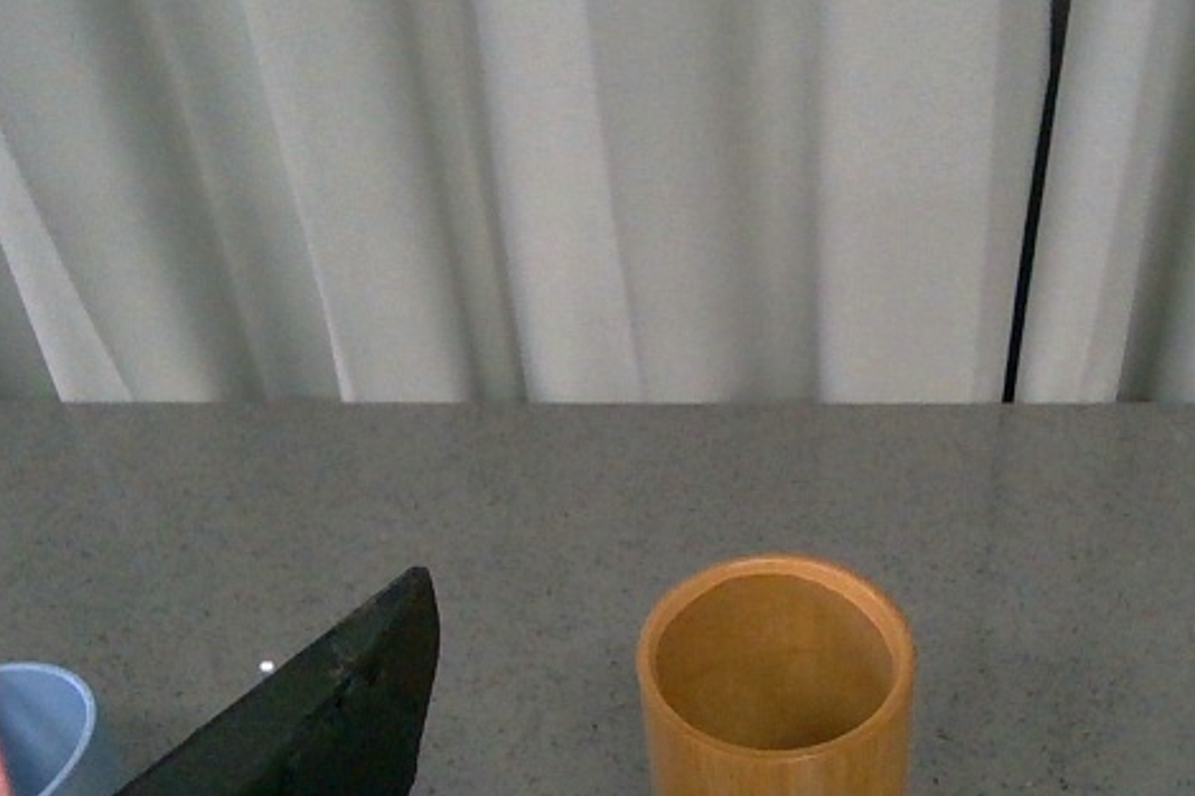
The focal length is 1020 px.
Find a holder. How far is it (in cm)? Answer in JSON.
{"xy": [776, 764], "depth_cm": 28.2}
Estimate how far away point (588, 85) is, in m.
0.551
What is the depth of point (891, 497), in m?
0.579
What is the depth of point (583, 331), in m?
0.650
